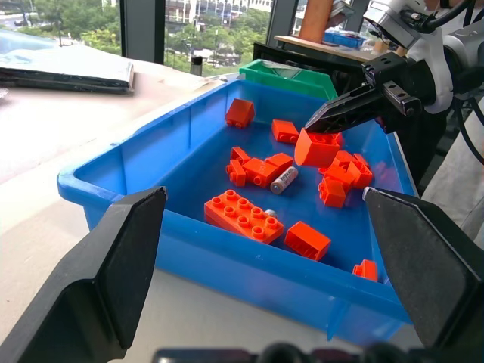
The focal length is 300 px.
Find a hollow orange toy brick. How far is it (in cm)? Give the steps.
Position in the image: (316, 147)
Edge pixels: (316, 167), (320, 134)
Apparent span = √((320 - 316)² + (167 - 134)²) = 33 px
Physical span ≈ 3.3 cm
Distance = focal length × physical span / apparent span = 300 × 3.3 / 33 = 30.0 cm
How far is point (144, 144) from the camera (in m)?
0.25
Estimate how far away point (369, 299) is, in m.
0.14
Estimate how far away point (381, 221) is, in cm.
9.5
